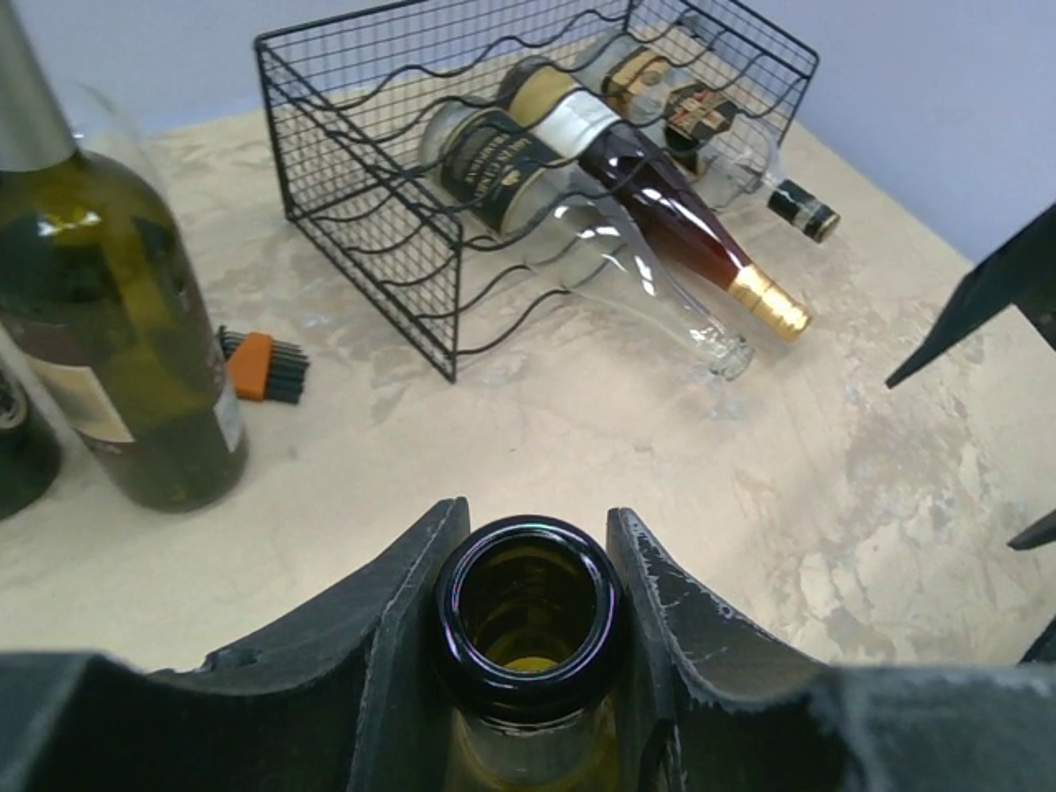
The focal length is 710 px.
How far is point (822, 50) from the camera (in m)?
0.788
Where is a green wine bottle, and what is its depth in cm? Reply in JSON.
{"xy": [78, 264], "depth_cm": 25.7}
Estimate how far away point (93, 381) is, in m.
0.296
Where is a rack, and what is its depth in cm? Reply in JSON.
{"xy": [363, 70], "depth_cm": 66.2}
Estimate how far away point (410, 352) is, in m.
0.504
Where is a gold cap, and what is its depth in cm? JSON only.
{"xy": [758, 292], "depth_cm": 54.5}
